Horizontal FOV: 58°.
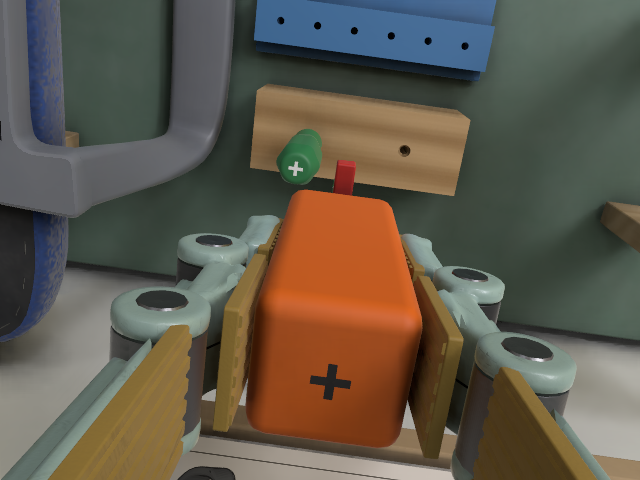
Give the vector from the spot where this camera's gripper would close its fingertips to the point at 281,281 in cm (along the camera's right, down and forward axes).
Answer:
(-1.5, -0.6, -5.3)

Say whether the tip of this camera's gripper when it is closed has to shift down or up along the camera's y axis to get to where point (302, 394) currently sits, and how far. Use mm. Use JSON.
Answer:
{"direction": "down", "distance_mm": 22}

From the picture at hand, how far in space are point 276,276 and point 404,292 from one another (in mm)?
33

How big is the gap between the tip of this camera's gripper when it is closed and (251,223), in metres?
0.038

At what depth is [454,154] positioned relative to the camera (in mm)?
524

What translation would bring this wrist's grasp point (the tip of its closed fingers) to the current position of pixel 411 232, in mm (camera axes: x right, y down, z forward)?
(93, -24, 425)

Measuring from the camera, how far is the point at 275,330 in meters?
0.140

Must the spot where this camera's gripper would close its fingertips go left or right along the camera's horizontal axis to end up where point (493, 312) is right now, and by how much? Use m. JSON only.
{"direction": "right", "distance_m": 0.046}

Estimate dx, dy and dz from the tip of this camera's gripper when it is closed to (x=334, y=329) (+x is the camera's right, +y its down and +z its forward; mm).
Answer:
(-2, 5, -60)

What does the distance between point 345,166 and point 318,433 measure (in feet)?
0.400

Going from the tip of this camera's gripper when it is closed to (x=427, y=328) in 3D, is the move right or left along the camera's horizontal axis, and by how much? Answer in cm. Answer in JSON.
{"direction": "right", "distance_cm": 2.3}

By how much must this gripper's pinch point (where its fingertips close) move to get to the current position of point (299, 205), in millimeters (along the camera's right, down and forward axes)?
(-12, -29, 13)

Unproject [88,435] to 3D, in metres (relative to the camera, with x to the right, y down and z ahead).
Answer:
(-0.032, 0.027, 0.080)

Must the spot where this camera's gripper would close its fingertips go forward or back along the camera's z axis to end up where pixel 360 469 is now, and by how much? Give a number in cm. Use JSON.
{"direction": "forward", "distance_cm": 3.0}

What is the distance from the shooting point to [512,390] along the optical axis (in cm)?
11.2

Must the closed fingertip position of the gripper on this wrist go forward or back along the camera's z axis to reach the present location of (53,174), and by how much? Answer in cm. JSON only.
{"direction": "forward", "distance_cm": 18.5}

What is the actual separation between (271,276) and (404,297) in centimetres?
3.5

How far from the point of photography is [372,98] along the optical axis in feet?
1.891

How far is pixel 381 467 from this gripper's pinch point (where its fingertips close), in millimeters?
82

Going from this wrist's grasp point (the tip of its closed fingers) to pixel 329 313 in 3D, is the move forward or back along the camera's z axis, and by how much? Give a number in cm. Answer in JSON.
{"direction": "back", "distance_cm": 6.0}
